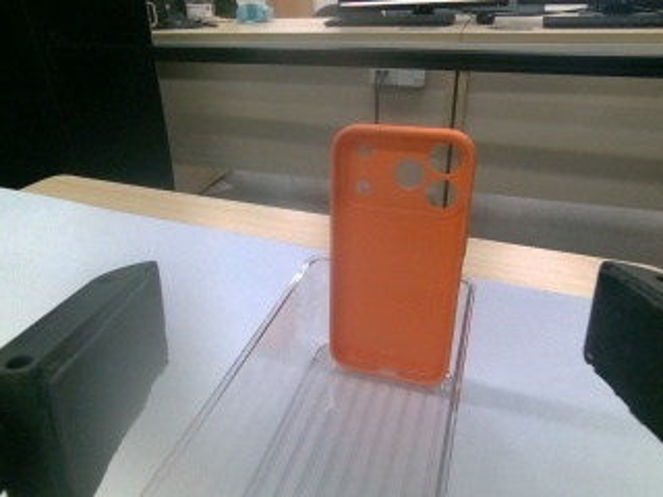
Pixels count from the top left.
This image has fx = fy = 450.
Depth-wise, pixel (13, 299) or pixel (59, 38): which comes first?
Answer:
pixel (13, 299)
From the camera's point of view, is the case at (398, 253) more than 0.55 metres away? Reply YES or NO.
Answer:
NO
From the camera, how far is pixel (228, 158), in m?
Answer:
about 1.74 metres
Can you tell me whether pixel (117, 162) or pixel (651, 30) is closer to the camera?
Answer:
pixel (651, 30)
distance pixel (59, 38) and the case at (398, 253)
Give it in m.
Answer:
about 1.45 metres
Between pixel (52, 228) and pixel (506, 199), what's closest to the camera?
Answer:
pixel (52, 228)
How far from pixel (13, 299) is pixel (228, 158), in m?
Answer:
about 1.42 metres
